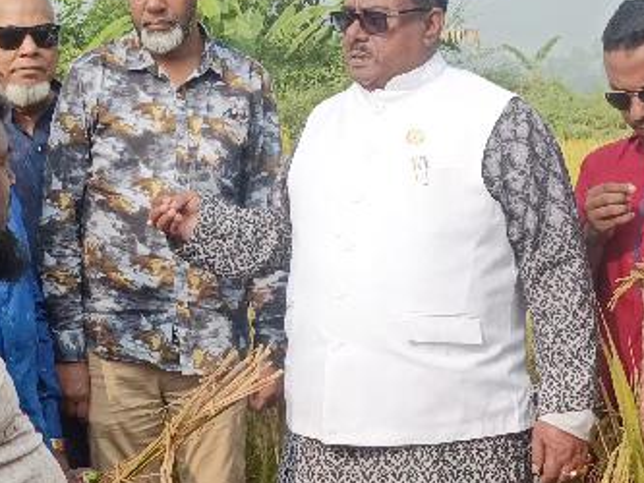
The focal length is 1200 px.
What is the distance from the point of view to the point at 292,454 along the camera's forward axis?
111 inches

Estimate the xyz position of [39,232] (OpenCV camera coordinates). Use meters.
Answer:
(-0.78, -0.02, 3.26)

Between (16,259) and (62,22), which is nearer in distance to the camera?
(16,259)

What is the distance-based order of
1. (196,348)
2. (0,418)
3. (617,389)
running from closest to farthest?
(0,418) → (617,389) → (196,348)

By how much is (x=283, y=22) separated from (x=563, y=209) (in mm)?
8817

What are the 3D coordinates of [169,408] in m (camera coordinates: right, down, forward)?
(-0.41, 0.44, 3.14)

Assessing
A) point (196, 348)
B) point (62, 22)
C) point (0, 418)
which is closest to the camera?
point (0, 418)

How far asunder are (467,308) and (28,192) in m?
1.31

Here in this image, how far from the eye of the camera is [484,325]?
2683 millimetres

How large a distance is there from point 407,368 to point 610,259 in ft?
2.35

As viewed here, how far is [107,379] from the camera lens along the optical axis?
3.20 meters

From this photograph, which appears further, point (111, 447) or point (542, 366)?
point (111, 447)

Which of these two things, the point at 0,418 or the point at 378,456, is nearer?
the point at 0,418

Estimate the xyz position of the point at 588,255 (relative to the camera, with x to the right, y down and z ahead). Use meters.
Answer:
(0.66, 0.03, 3.08)

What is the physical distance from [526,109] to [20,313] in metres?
1.26

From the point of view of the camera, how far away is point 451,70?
2858 mm

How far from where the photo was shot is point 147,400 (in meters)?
3.22

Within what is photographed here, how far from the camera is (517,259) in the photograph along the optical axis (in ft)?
9.04

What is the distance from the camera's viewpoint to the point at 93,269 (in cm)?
322

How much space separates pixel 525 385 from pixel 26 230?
1310 millimetres

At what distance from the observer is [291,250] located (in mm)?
3053

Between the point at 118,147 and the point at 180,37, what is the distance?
35cm

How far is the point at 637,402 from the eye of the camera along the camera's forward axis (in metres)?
2.80
